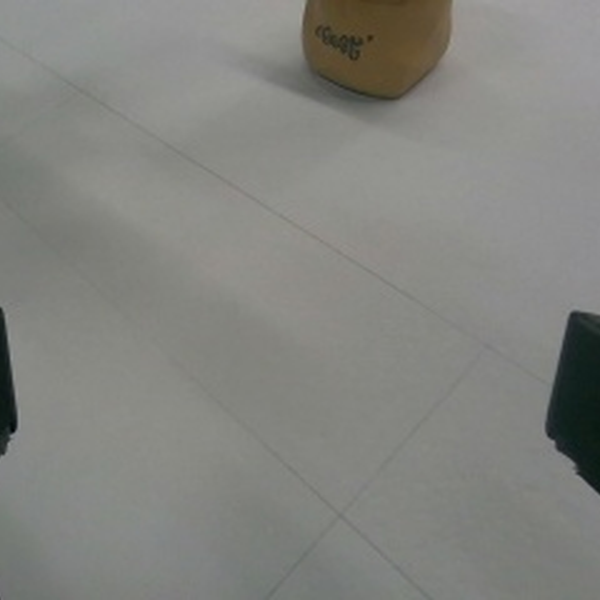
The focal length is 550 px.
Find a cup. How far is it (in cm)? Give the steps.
Pixel: (376, 43)
Edges: (303, 50), (446, 50)
Size in the image = 446 - 303 = 143 px
Actual size ≈ 8.0 cm
Depth = focal length · actual size / size in the image = 550 · 8.0 / 143 = 30.8 cm
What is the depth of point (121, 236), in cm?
29.1
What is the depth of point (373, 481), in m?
0.201
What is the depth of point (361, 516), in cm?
19.5
